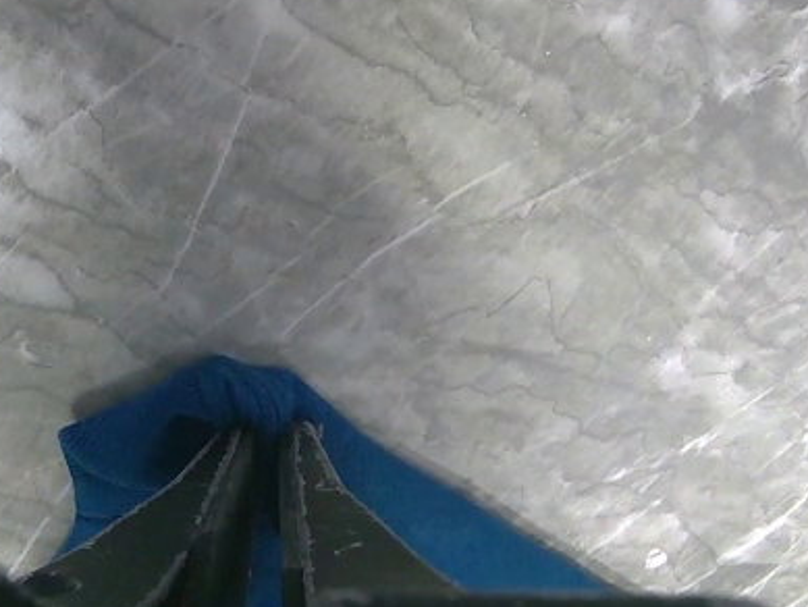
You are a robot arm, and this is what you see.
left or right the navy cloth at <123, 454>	Left
